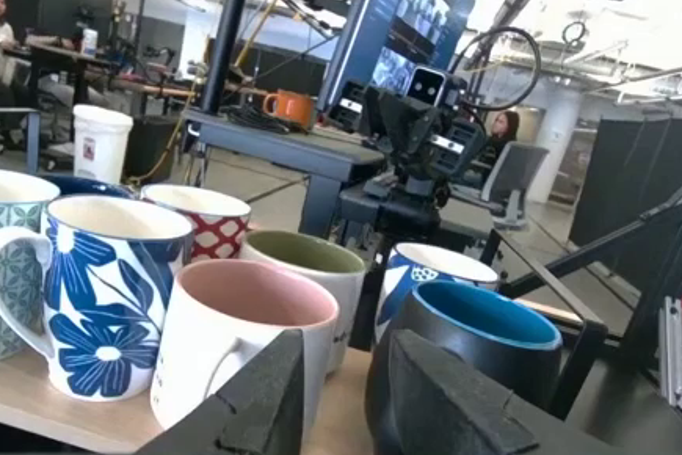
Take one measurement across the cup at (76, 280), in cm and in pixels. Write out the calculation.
True span: about 10.8 cm
Edge pixels: (49, 372), (101, 196)
Span in pixels = sqrt((101 - 49)^2 + (372 - 196)^2) = 184 px
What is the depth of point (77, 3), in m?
4.074
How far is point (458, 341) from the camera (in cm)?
25.4
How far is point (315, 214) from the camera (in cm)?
113.3
